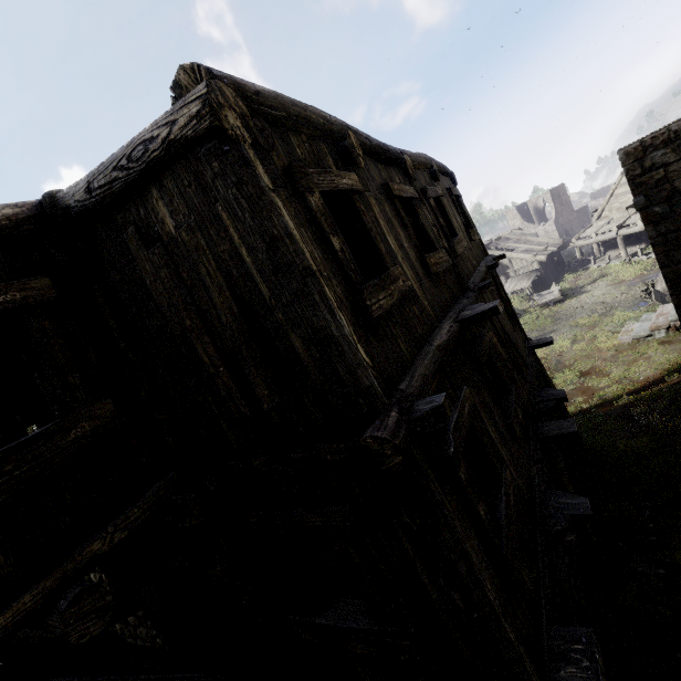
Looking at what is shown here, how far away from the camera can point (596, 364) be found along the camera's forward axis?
54.3 feet

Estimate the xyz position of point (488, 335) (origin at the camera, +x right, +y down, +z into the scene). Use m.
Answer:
(2.54, -0.08, 6.05)

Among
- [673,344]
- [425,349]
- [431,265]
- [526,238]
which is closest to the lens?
[425,349]

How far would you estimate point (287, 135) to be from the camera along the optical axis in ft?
10.5

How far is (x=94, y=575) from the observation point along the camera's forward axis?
5.73m

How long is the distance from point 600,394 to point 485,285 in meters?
10.8

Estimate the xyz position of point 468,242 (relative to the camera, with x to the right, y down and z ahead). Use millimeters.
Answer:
(3034, -2324, 8364)

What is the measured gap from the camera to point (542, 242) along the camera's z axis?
3539cm

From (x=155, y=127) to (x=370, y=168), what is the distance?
290cm

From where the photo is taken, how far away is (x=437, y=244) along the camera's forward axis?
5.88 meters

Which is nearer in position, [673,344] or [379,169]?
[379,169]

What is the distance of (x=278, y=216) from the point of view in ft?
8.25

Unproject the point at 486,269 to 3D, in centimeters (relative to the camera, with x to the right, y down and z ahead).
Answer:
(348, -169, 836)

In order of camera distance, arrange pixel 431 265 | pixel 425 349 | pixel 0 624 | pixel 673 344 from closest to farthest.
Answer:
pixel 0 624, pixel 425 349, pixel 431 265, pixel 673 344

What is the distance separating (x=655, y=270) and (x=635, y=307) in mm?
6919

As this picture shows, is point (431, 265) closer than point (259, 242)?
No

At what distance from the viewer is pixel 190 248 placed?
2.86m

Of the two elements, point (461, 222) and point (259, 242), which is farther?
point (461, 222)

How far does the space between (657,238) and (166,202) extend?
9.35 meters

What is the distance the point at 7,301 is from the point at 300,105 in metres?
3.10

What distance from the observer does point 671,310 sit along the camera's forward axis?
1523 cm

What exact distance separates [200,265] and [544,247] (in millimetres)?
38134

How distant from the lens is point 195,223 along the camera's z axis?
9.03 feet
